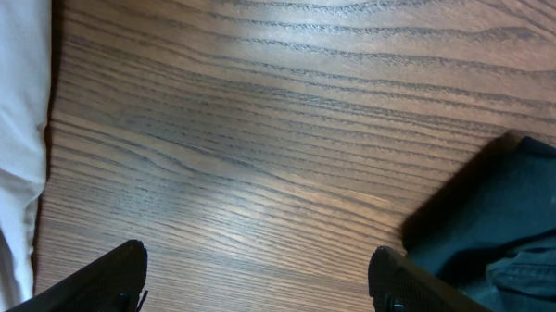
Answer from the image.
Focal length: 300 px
Q: Robot, how far are your fingertips from the dark fabric at (488, 253)?
Options: 9 centimetres | 17 centimetres
A: 17 centimetres
